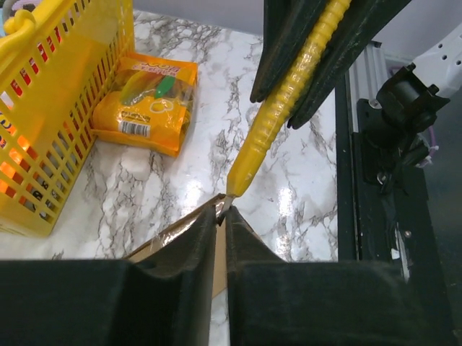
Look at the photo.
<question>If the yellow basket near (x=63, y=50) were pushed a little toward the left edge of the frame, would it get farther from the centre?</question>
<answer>yes</answer>
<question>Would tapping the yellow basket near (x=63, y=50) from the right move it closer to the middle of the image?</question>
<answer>no</answer>
